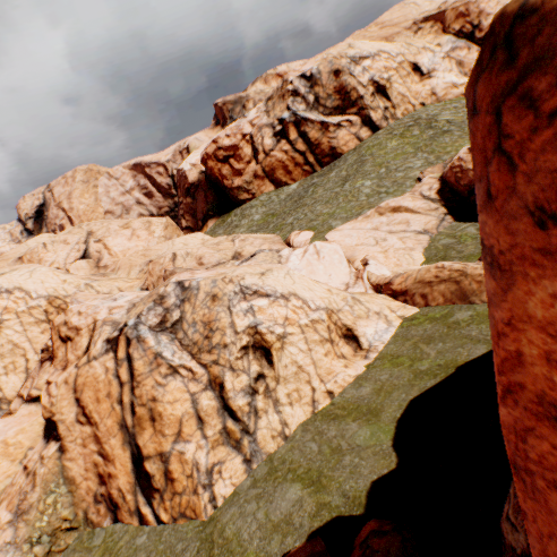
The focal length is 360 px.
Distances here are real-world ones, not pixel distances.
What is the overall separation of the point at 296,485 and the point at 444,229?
2013 centimetres

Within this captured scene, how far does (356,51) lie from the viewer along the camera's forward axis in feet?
169

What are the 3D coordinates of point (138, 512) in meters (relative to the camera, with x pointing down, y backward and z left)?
(9.28, -13.91, 5.57)

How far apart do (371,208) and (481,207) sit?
3046 centimetres

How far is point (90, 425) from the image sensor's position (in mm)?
15470

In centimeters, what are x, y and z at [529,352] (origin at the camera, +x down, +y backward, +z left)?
(42, -219, -142)

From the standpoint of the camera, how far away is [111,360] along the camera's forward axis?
51.5 ft

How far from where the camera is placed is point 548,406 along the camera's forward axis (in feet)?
7.21

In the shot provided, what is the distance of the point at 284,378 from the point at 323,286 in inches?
210

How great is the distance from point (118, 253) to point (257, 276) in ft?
120

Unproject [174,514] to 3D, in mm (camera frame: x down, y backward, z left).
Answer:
(8781, -13151, 3879)

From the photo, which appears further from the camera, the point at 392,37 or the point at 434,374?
the point at 392,37

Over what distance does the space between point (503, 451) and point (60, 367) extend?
18777 millimetres

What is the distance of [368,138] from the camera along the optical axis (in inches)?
1976

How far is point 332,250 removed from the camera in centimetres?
2260

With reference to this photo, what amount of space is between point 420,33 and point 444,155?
126 ft

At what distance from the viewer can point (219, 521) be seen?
39.9ft

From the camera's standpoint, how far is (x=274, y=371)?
48.8ft

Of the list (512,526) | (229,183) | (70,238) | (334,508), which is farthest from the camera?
(229,183)

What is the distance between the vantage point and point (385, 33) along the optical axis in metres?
65.9

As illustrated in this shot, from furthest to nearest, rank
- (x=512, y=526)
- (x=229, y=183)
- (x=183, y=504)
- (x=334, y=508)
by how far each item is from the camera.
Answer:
(x=229, y=183)
(x=183, y=504)
(x=334, y=508)
(x=512, y=526)

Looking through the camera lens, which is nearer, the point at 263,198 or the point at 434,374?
the point at 434,374

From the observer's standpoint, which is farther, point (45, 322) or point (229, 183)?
point (229, 183)
